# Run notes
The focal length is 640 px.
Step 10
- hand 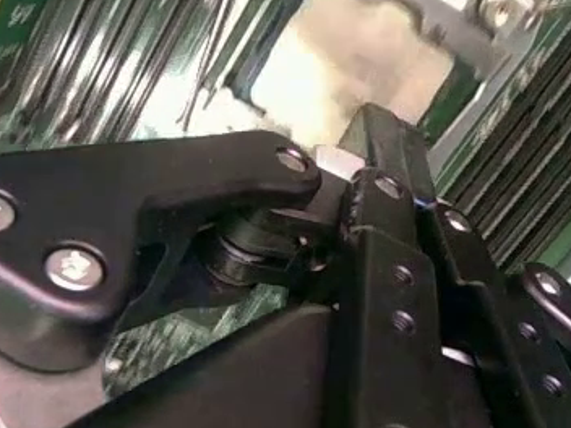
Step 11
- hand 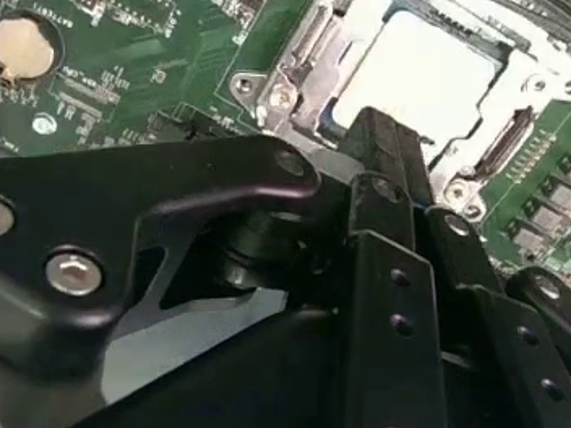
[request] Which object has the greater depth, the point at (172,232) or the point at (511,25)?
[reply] the point at (511,25)
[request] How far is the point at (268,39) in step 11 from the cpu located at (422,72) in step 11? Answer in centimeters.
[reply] 5.1 centimetres
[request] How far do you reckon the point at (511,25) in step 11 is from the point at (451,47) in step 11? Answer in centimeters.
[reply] 2.2 centimetres
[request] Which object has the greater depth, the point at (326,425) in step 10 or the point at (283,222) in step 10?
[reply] the point at (283,222) in step 10
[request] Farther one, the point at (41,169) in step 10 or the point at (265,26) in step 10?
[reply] the point at (265,26) in step 10
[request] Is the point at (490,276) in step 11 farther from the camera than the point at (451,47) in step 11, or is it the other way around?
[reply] the point at (451,47) in step 11
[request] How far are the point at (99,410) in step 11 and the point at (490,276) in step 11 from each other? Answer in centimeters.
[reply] 7.1 centimetres
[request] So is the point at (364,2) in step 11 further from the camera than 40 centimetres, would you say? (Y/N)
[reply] N
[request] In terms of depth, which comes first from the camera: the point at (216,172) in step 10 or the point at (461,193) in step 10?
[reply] the point at (216,172) in step 10
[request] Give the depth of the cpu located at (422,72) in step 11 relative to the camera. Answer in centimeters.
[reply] 20.2 centimetres
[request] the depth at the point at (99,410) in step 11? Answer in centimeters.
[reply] 6.6 centimetres
